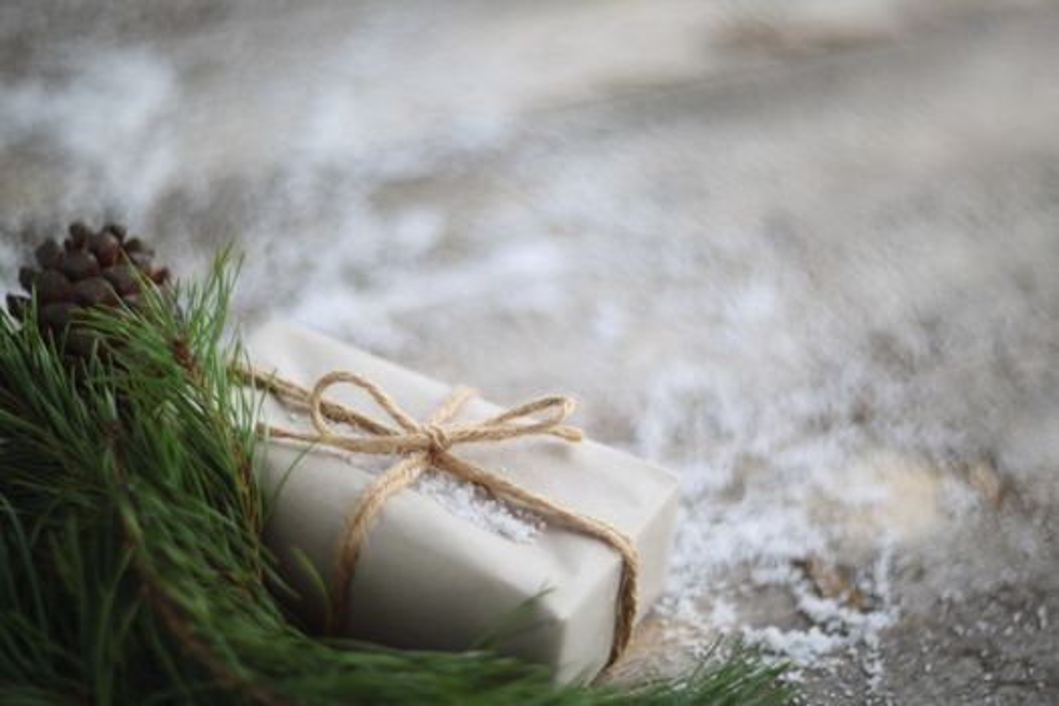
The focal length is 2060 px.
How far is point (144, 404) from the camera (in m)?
0.639
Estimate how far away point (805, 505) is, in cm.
74.9
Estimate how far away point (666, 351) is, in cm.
82.1
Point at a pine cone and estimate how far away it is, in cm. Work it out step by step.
Position in the image: (85, 281)
Opposite edges: (19, 319), (146, 247)
Apparent size = √((146 − 19)² + (319 − 247)²) = 146 px
Actual size ≈ 4.8 cm
Depth = focal length × actual size ÷ apparent size = 2060 × 4.8 ÷ 146 = 67.7 cm
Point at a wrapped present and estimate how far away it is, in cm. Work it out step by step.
Position in the image: (432, 545)
Opposite edges: (263, 424), (654, 598)
Apparent size = √((654 − 263)² + (598 − 424)²) = 428 px
Actual size ≈ 13.4 cm
Depth = focal length × actual size ÷ apparent size = 2060 × 13.4 ÷ 428 = 64.5 cm
